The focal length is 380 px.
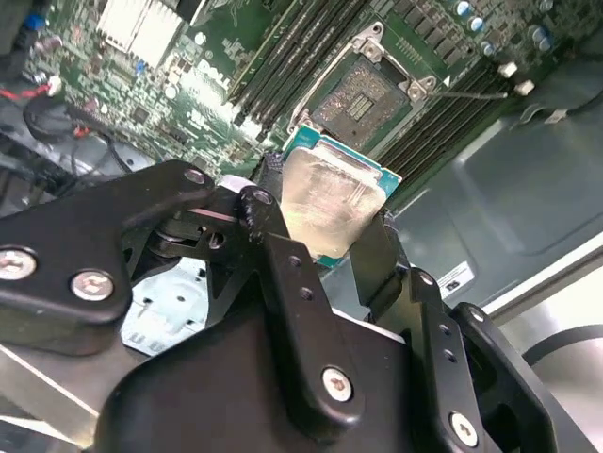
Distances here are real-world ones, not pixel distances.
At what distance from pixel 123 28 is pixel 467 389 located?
0.289 metres

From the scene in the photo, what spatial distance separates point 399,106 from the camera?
28.4cm

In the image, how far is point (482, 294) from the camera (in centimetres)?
21.6

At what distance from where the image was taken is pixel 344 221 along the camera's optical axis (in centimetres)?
15.0

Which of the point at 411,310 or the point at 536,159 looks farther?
the point at 536,159

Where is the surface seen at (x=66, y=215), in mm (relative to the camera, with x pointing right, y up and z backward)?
(-44, 2, -70)

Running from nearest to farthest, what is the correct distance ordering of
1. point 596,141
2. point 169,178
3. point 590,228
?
point 169,178, point 590,228, point 596,141

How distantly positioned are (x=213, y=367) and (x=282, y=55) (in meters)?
0.249

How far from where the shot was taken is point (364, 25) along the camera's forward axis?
0.837ft

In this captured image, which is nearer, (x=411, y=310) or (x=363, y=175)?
(x=411, y=310)

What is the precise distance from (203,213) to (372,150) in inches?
9.06

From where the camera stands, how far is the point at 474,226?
0.254 metres

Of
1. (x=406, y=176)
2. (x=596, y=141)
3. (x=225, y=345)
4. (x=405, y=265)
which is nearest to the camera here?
(x=225, y=345)

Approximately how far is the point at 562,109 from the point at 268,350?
0.271 meters

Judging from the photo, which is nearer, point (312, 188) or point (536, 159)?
point (312, 188)

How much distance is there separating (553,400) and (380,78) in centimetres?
23.7

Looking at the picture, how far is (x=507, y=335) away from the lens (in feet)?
1.205

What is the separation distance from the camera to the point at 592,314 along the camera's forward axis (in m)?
0.329

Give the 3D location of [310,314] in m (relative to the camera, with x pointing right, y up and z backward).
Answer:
(0.002, -0.018, -0.074)

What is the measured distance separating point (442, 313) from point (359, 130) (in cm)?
22.0

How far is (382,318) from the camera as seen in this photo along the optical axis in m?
0.115

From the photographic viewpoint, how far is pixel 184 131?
11.92 inches

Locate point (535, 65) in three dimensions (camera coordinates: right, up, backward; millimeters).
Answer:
(171, 115, -268)
